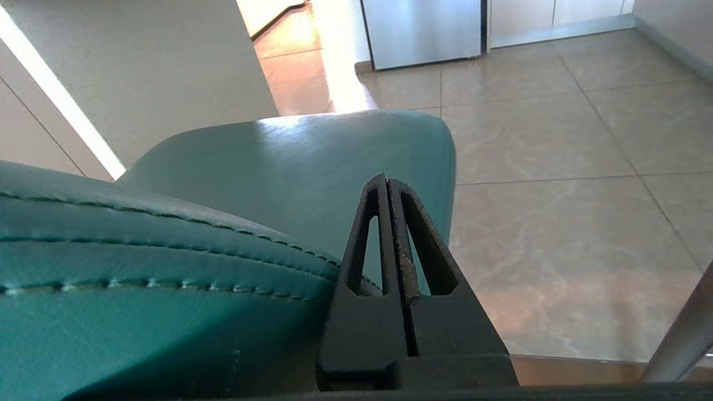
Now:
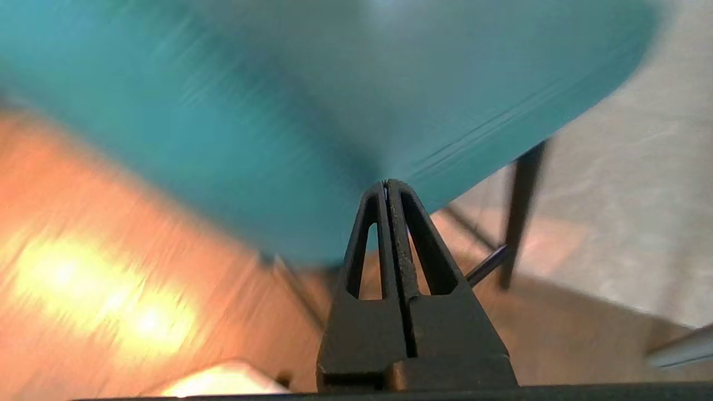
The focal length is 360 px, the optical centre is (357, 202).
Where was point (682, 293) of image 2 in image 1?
[631, 332]
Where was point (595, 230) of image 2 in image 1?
[540, 293]
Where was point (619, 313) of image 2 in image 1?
[586, 368]
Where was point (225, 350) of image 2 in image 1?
out of view
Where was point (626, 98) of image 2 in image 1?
[528, 172]
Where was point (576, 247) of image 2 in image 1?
[529, 313]
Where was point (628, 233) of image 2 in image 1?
[568, 288]
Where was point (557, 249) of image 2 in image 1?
[513, 320]
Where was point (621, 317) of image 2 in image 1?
[590, 372]
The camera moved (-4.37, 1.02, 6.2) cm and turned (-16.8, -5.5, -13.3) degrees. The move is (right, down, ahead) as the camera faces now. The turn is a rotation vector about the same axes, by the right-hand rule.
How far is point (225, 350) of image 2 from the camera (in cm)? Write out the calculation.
Same point in image 1: out of view, so can't triangulate
Depth ≈ 74.5 cm
